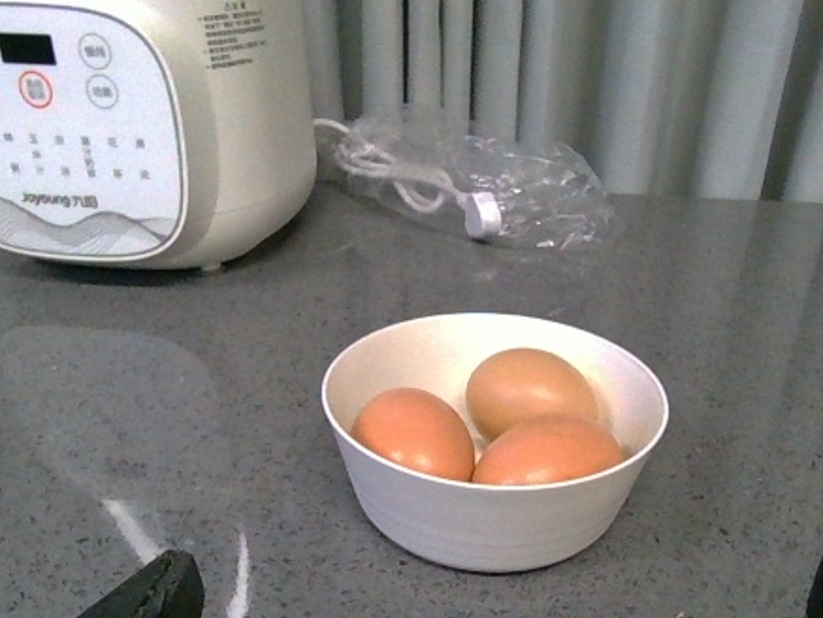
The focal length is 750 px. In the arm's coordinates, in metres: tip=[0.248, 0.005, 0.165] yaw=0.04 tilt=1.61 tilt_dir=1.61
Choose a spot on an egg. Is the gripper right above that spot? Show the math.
Egg: at (411, 426)
Where the gripper would land: below the picture
Error right in the picture ≈ -0.015 m
Error up in the picture ≈ 0.140 m
Picture right, in the arm's axes = (cos(yaw), sin(yaw)) = (cos(0.04), sin(0.04)) = (0.999, 0.040)
Picture up, in the arm's axes = (-sin(yaw), cos(yaw)) = (-0.040, 0.999)
Move = error right × picture right + error up × picture up = -0.015 × (0.999, 0.040) + 0.140 × (-0.040, 0.999) = (-0.021, 0.139) m
Goal = tip + move = (0.248, 0.005) + (-0.021, 0.139) = (0.227, 0.144) m
Length of the move = √((-0.021)² + 0.139²) = 0.141 m
Lined up (within 0.02 m)? 0.141 ≥ 0.02, so no
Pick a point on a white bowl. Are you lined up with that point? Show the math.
White bowl: at (460, 524)
Where the gripper would land: below the picture
Error right in the picture ≈ -0.001 m
Error up in the picture ≈ 0.106 m
Picture right, in the arm's axes = (cos(yaw), sin(yaw)) = (cos(0.04), sin(0.04)) = (0.999, 0.040)
Picture up, in the arm's axes = (-sin(yaw), cos(yaw)) = (-0.040, 0.999)
Move = error right × picture right + error up × picture up = -0.001 × (0.999, 0.040) + 0.106 × (-0.040, 0.999) = (-0.005, 0.106) m
Goal = tip + move = (0.248, 0.005) + (-0.005, 0.106) = (0.243, 0.111) m
Length of the move = √((-0.005)² + 0.106²) = 0.106 m
Lined up (within 0.02 m)? 0.106 ≥ 0.02, so no
